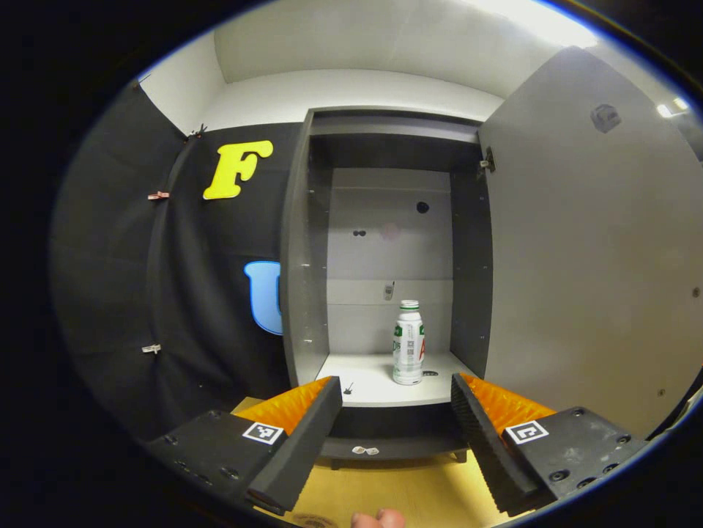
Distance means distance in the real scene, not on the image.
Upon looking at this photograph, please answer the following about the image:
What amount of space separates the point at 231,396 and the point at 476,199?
121.4cm

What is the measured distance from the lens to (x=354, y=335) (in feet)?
2.107

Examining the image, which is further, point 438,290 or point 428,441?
point 438,290

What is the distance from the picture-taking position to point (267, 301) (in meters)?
0.822

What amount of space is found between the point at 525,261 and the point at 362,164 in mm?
541

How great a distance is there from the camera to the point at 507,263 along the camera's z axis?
1.084 feet

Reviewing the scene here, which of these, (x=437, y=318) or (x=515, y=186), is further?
(x=437, y=318)

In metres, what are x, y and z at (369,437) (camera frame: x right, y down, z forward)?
(0.018, 0.495, 0.438)

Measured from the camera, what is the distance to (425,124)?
40.4cm

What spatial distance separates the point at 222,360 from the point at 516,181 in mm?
1131

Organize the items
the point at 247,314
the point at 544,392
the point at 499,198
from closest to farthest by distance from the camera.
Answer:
the point at 544,392 < the point at 499,198 < the point at 247,314

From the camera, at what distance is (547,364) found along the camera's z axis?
0.673 ft

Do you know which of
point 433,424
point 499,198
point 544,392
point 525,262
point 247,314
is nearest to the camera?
point 544,392

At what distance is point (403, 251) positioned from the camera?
0.651 meters

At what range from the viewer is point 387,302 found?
0.641 meters

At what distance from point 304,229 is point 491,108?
57.77 inches

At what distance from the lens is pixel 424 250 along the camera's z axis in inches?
25.53

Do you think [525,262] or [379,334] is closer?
[525,262]

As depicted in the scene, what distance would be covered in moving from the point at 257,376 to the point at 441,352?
27.93 inches

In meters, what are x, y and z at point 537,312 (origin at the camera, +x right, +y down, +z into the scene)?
(0.256, 0.079, 0.244)

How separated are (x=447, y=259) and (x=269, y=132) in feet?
3.365

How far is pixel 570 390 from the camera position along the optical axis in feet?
0.484

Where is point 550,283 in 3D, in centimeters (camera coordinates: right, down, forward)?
(26.0, 2.9, 22.7)
